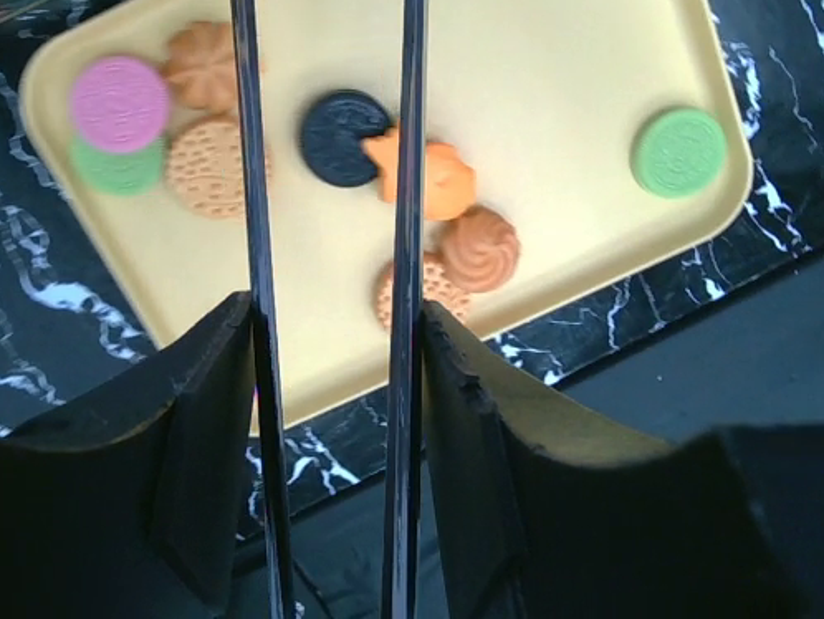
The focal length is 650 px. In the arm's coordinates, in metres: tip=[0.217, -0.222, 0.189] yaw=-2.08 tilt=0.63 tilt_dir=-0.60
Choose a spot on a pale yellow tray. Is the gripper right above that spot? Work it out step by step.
Pale yellow tray: at (570, 32)
Going straight down, the gripper lands at: (316, 184)
Gap right in the image ≈ 0.120 m
Gap up in the image ≈ 0.075 m
Image right, in the arm's axes = (cos(yaw), sin(yaw)) = (cos(-2.08), sin(-2.08)) = (-0.487, -0.873)
Image up, in the arm's axes = (-sin(yaw), cos(yaw)) = (0.873, -0.487)
Move = gap right · image right + gap up · image up = 0.120 · (-0.487, -0.873) + 0.075 · (0.873, -0.487) = (0.007, -0.141) m
Goal = tip + move = (0.217, -0.222) + (0.007, -0.141) = (0.224, -0.363) m
Length of the move = √(0.007² + (-0.141)²) = 0.141 m
Lined up (within 0.02 m)? 0.141 ≥ 0.02, so no
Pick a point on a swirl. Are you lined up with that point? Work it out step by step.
Swirl: at (479, 247)
Going straight down, the gripper lands at: (316, 184)
Gap right in the image ≈ 0.077 m
Gap up in the image ≈ -0.027 m
Image right, in the arm's axes = (cos(yaw), sin(yaw)) = (cos(-2.08), sin(-2.08)) = (-0.487, -0.873)
Image up, in the arm's axes = (-sin(yaw), cos(yaw)) = (0.873, -0.487)
Move = gap right · image right + gap up · image up = 0.077 · (-0.487, -0.873) + (-0.027) · (0.873, -0.487) = (-0.061, -0.054) m
Goal = tip + move = (0.217, -0.222) + (-0.061, -0.054) = (0.156, -0.276) m
Length of the move = √((-0.061)² + (-0.054)²) = 0.081 m
Lined up (within 0.02 m)? 0.081 ≥ 0.02, so no
